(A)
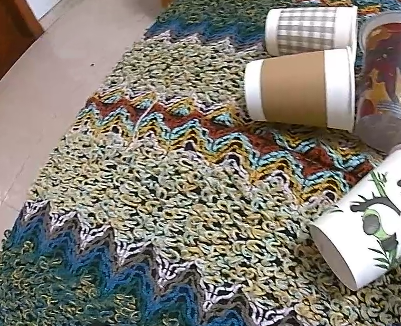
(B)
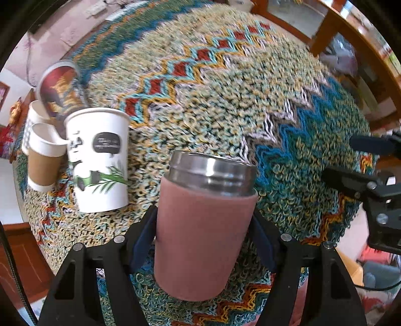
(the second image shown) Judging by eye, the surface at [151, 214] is 3.8 in from the camera.
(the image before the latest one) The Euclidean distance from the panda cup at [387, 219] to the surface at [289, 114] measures 4.6 in.
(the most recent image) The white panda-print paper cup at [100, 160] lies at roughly 4.1 in from the camera.
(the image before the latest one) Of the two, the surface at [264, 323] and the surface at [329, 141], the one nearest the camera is the surface at [264, 323].
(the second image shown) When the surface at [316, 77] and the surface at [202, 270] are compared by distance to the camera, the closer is the surface at [202, 270].
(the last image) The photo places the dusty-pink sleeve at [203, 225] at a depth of 3.0 in.
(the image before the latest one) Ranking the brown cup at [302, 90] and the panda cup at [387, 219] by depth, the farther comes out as the brown cup.
